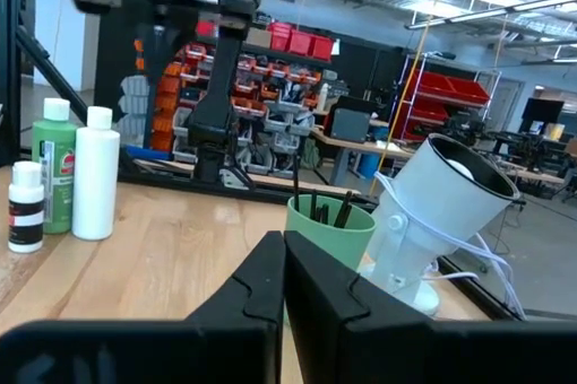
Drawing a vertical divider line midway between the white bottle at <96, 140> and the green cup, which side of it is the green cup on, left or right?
Right
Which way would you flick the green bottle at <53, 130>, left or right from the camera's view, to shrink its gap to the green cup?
Right
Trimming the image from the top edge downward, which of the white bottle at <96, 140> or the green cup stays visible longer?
The green cup
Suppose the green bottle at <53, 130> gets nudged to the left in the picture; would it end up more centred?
No
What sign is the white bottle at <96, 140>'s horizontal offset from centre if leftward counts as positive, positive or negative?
Positive
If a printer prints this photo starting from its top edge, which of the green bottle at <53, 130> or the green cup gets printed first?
The green bottle
